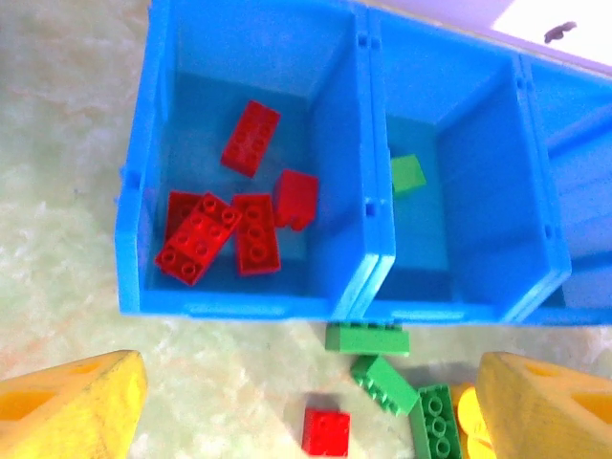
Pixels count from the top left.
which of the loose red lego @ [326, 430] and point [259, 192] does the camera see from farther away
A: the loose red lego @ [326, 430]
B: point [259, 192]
B: point [259, 192]
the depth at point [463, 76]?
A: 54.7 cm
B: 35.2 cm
B: 35.2 cm
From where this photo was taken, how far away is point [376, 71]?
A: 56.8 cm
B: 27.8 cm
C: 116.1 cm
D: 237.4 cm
B: 27.8 cm
